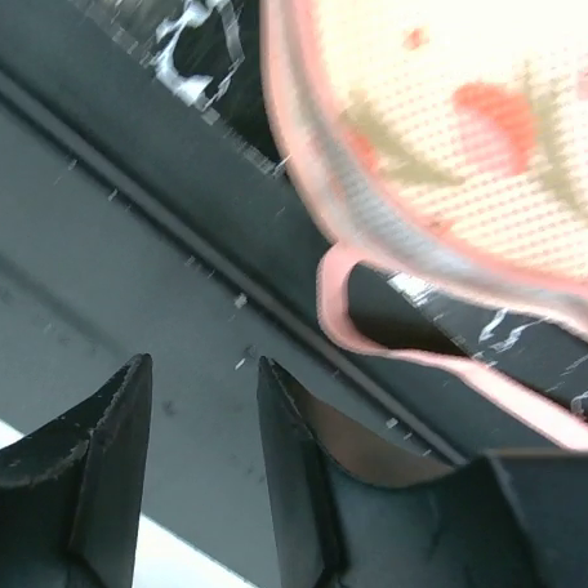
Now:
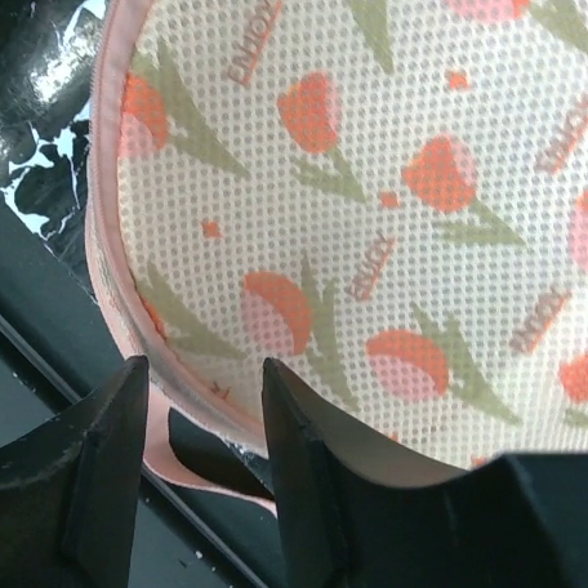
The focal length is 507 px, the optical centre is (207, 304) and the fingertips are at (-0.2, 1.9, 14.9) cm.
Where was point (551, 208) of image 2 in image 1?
out of view
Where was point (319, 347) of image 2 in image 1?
[547, 160]
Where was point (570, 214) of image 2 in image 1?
out of view
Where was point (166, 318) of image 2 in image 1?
[380, 148]
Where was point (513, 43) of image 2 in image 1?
out of view
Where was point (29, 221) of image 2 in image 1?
[188, 89]
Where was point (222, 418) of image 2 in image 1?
[440, 255]
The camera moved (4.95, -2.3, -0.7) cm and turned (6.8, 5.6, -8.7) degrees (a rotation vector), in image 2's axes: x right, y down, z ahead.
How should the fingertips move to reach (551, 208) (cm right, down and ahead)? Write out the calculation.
Match in image 1: out of view, so can't triangulate
Depth by eye ≈ 14.8 cm
Right of the camera ≈ 10.2 cm
Down from the camera ≈ -2.9 cm
From the fingertips = (right, down, depth) − fingertips = (10.2, -2.9, 14.8) − (-0.2, 1.9, 14.9) = (10.4, -4.8, -0.1) cm
If I closed now, would that point be between the fingertips? no
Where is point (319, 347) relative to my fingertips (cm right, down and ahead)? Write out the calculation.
Match in image 1: (547, 160)
Lens distortion: small
Corrected for the turn = (547, 160) rotated by (-6.8, -5.6, 8.7) degrees = (486, 274)
Shift in x = 486 − 319 = 167 px
Pixels from centre = 486 − 207 = 279 px
Depth = (focal length × move right − pixels from centre × move ahead) / shift = (507 × 4.95 − 279 × (-0.7)) / 167 = (2509.65 − (-195.3)) / 167 = 2704.95 / 167 = 16.2 cm
Right of the camera = (x − centre x) × depth / focal length = (319 − 207) × 16.2 / 507 = 3.6 cm
Down from the camera = (y − centre y) × depth / focal length = (347 − 304) × 16.2 / 507 = 1.4 cm
From the fingertips = (right, down, depth) − fingertips = (3.6, 1.4, 16.2) − (-0.2, 1.9, 14.9) = (3.8, -0.5, 1.3) cm
If I closed now, would that point be between the fingertips? maybe
